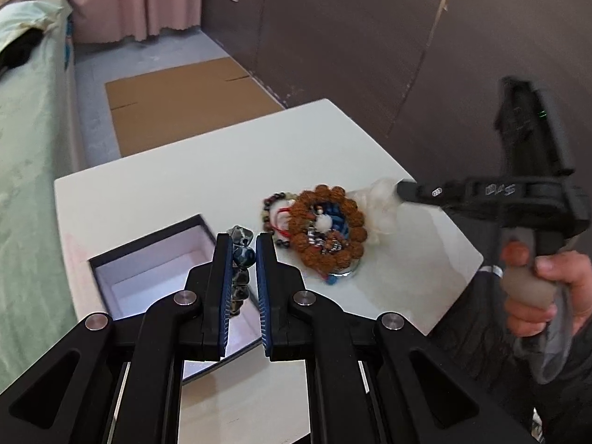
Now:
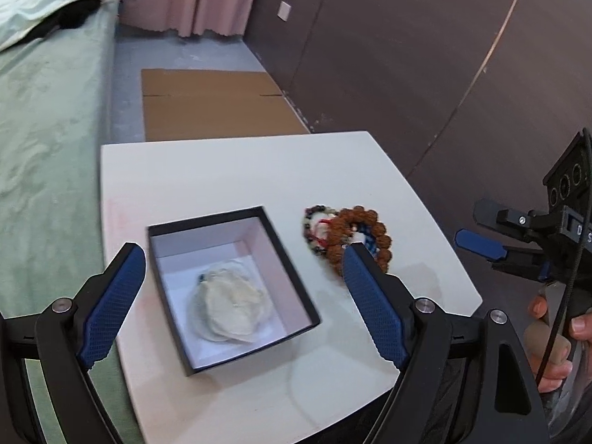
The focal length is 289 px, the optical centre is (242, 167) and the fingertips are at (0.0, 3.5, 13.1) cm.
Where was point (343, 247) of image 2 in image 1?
[308, 235]
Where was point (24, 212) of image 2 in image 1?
out of view
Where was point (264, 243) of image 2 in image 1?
[211, 250]
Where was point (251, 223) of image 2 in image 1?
[196, 232]
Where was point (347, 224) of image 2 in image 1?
[310, 208]
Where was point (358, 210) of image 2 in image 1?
[320, 190]
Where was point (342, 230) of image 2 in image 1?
[304, 216]
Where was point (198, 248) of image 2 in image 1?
[150, 267]
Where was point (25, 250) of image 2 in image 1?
[4, 297]
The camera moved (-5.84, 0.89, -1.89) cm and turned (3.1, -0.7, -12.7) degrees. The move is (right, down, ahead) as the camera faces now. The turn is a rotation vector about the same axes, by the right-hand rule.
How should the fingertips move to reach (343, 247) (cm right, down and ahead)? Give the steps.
In image 1: (308, 235)
Lens distortion: too large to triangulate
Estimated depth ≈ 28.5 cm
Right of the camera ≈ 10.8 cm
Down from the camera ≈ 8.5 cm
From the fingertips = (right, down, depth) - fingertips = (10.8, 8.5, 28.5) - (0.0, 3.5, 13.1) = (10.8, 5.0, 15.4) cm
Would the fingertips close on that exact spot? no
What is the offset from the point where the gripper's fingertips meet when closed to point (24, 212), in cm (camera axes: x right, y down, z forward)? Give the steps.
In image 1: out of view, so can't triangulate
Estimated depth ≈ 24.2 cm
Right of the camera ≈ -23.3 cm
Down from the camera ≈ 4.8 cm
From the fingertips = (right, down, depth) - fingertips = (-23.3, 4.8, 24.2) - (0.0, 3.5, 13.1) = (-23.3, 1.3, 11.1) cm
Would the fingertips close on that exact spot? no
